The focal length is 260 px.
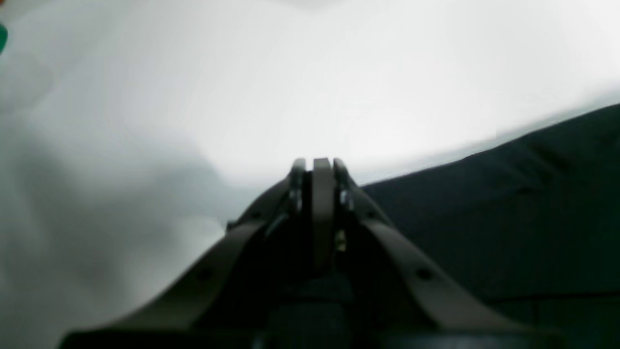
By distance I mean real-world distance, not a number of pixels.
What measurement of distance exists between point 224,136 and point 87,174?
12.5 cm

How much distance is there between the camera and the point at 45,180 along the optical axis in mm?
229

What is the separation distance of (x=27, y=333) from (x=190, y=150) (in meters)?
0.198

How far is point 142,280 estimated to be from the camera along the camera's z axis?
0.207 m

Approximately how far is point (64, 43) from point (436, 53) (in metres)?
0.353

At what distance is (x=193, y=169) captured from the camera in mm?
220

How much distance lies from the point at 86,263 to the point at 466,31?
0.372 m

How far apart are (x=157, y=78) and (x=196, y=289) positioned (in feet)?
0.799

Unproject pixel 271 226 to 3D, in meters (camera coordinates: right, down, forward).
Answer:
(-0.014, 0.015, 0.083)

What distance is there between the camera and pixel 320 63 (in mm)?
228

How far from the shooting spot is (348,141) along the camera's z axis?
21.5 centimetres

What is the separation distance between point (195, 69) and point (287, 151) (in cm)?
11.5

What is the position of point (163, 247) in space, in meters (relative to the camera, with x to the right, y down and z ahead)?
(-0.122, 0.056, 0.211)

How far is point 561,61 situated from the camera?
21.5cm

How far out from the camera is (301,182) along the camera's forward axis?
4.16 inches

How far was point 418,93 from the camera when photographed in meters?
0.218

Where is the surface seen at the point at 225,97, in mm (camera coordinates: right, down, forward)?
(-78, -69, 229)

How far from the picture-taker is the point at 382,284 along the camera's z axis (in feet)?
0.231
